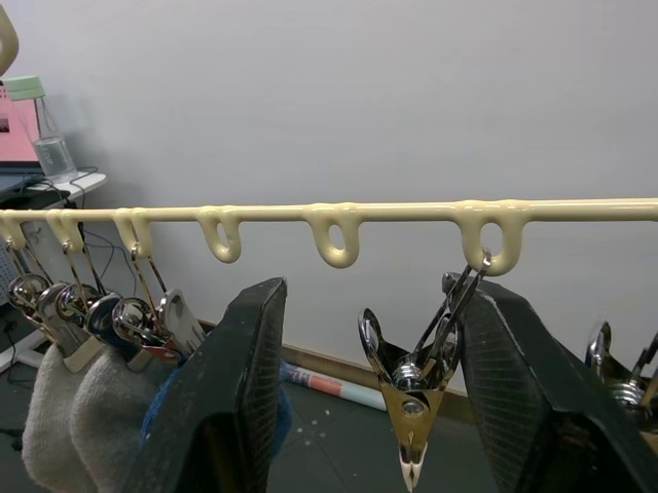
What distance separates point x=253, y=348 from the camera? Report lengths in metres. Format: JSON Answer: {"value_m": 0.07}
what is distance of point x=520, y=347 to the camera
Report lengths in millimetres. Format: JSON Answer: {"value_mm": 68}
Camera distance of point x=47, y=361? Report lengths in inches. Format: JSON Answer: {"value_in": 7}
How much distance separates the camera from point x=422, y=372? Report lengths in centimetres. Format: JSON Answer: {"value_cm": 10}
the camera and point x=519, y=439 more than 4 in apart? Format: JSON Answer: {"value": false}
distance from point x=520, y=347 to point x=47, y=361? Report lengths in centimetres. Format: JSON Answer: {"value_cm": 20}
